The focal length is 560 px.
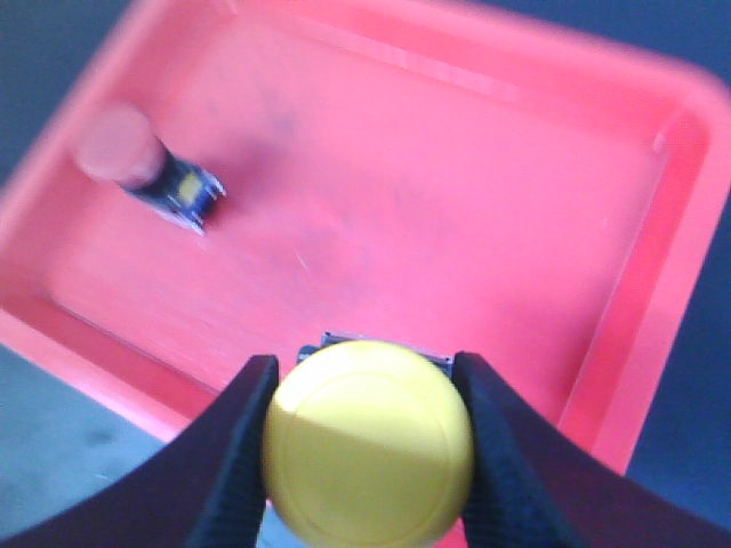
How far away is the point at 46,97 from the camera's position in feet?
1.236

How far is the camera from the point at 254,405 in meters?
0.095

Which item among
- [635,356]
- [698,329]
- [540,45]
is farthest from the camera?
[540,45]

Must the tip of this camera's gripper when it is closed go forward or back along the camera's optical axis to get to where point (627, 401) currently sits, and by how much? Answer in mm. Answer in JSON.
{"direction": "forward", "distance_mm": 118}

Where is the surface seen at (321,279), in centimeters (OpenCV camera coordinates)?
(-2.3, 1.3, 30.6)

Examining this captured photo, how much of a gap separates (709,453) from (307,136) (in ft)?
0.849

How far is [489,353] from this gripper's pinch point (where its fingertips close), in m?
0.174

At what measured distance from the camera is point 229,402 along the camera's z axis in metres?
0.095

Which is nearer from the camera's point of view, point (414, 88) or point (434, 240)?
point (434, 240)

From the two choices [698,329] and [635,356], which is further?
[698,329]

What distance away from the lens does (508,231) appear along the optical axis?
29.8 centimetres

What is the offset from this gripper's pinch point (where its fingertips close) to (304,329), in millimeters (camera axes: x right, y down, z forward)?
(-31, 9, 179)

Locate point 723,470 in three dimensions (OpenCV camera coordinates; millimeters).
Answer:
(160, 96, 252)

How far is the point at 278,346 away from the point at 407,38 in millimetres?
189

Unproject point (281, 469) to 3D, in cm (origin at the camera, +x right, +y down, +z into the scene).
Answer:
(-1.5, 3.9, 10.2)

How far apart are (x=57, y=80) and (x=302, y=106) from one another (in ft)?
0.567

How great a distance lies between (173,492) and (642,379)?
22.1 centimetres

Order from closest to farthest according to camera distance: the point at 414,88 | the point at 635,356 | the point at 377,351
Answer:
the point at 377,351, the point at 635,356, the point at 414,88

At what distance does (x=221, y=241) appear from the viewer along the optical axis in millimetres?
322

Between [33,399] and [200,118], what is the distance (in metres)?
0.186

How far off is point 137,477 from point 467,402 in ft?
0.189

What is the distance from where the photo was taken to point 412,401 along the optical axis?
0.343ft

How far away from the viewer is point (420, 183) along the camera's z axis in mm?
314

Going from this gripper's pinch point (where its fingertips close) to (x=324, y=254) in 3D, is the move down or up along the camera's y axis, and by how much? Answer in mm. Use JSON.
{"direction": "up", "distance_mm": 31}

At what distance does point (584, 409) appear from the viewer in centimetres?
25.7

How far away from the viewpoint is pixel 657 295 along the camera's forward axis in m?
0.248

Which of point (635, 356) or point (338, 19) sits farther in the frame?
point (338, 19)
